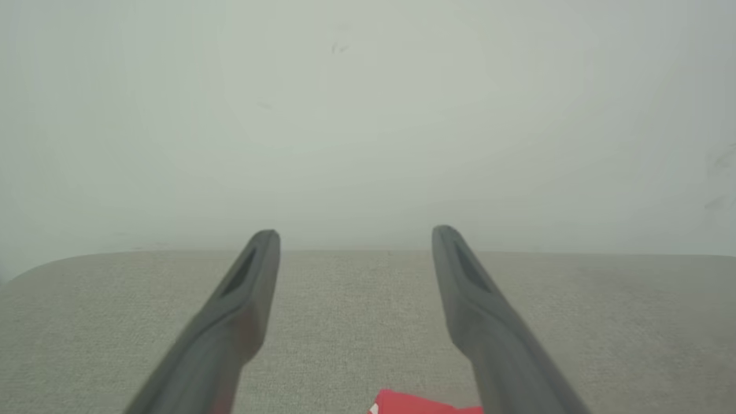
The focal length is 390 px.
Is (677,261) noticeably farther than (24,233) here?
No

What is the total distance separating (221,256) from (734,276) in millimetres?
699

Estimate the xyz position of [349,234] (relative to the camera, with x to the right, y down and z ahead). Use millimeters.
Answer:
(-35, 52, 720)

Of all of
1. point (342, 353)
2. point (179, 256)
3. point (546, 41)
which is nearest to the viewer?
point (342, 353)

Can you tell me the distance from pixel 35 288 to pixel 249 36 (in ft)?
1.409

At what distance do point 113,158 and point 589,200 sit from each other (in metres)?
0.848

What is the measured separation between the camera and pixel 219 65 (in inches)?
23.31

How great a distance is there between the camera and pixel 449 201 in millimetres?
703

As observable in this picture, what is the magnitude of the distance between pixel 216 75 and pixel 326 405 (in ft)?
1.664

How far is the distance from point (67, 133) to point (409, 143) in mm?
556

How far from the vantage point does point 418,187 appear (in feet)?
2.262

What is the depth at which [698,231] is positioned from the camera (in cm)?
76.8

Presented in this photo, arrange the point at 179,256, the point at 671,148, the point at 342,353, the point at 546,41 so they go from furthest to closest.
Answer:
the point at 671,148, the point at 546,41, the point at 179,256, the point at 342,353

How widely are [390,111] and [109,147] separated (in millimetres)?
463

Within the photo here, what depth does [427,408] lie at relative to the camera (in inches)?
11.65

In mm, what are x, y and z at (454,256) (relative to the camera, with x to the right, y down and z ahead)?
(20, 12, 92)

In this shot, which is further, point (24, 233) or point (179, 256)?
point (24, 233)

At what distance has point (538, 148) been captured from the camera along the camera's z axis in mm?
675

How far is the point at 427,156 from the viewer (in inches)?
26.28

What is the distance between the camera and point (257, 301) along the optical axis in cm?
8.1

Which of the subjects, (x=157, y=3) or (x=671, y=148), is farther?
(x=671, y=148)

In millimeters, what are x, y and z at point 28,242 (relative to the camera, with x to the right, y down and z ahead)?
(-625, 64, 701)

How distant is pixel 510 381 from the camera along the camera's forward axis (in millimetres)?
64
